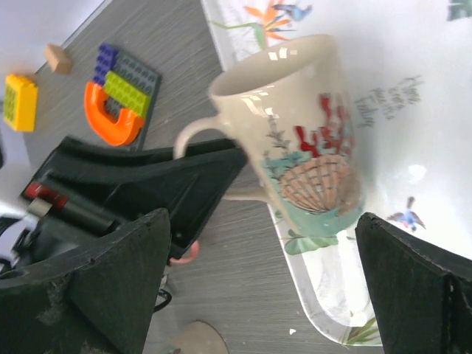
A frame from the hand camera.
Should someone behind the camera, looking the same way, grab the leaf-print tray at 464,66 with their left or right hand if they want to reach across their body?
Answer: left
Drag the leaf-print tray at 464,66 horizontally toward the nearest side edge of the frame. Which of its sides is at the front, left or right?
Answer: right
